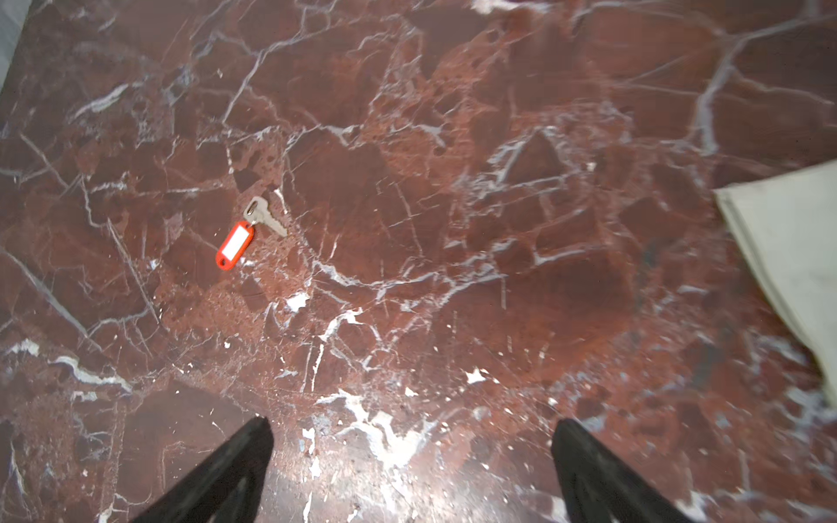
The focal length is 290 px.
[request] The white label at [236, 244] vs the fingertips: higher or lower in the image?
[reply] In the image, the white label at [236, 244] appears higher than the fingertips.
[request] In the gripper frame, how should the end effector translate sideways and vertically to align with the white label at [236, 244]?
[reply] You'd move 15.8 cm left and 2.2 cm down.
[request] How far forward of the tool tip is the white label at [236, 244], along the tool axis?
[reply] About 19.5 cm along the axis.
